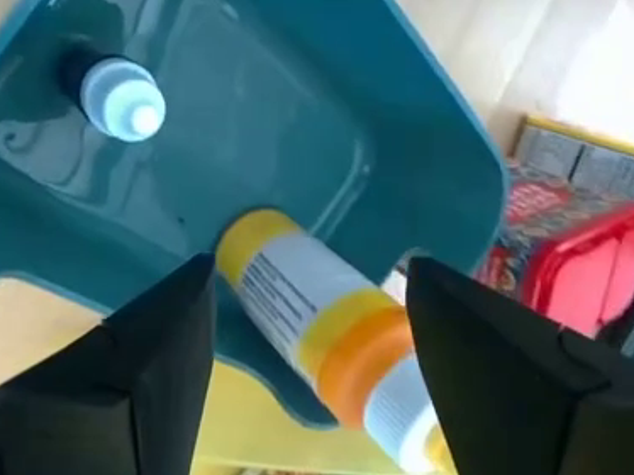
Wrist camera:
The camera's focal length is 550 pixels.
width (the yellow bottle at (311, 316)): 3.3 cm.
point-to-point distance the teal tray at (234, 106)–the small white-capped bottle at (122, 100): 6.7 cm.
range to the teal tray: 18.1 cm.
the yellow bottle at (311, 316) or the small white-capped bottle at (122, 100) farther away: The yellow bottle.
